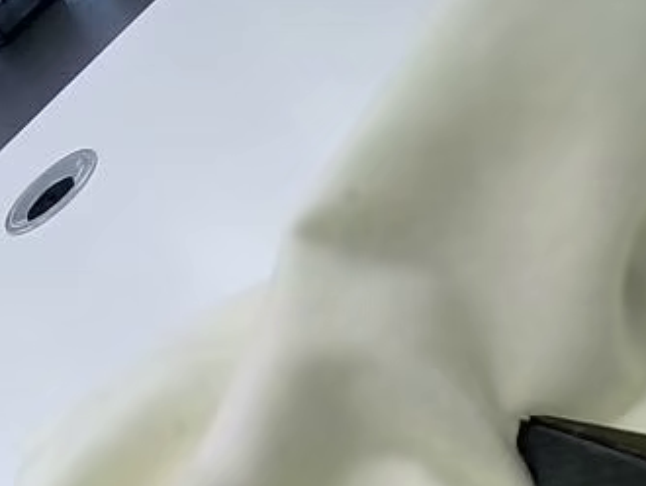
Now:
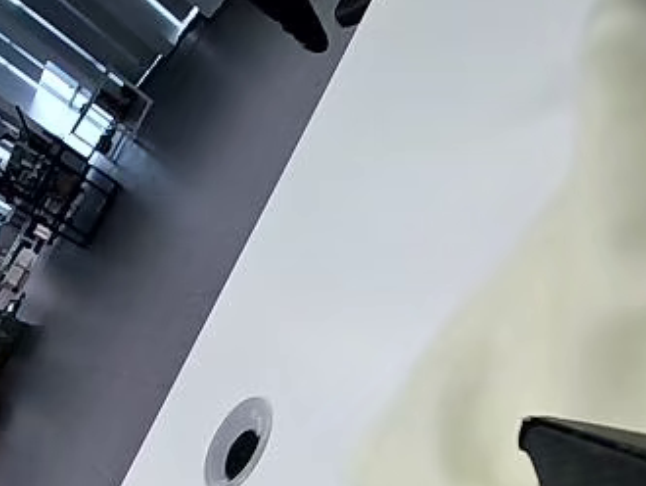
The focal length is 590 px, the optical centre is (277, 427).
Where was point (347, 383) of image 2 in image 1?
[179, 135]
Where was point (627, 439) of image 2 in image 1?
on the gripper
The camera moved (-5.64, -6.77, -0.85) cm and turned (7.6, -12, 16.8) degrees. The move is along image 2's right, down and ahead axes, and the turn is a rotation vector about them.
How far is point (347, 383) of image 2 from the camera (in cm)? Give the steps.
In image 1: (179, 135)
Lens distortion: small
Corrected for the turn = (179, 135) rotated by (-7.6, 12, -16.8) degrees = (241, 252)
Shift in y = 252 - 383 = -131 px
Pixels from centre = 252 - 427 = -175 px
Depth = (focal length * move down - pixels from centre * move ahead) / shift = (590 * (-6.77) - (-175) * (-0.85)) / (-131) = (-3994.3 - 148.75) / (-131) = -4143.05 / (-131) = 31.6 cm
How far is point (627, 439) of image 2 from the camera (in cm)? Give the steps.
In image 1: it moves with the camera, so can't triangulate
Estimated depth ≈ 7.4 cm
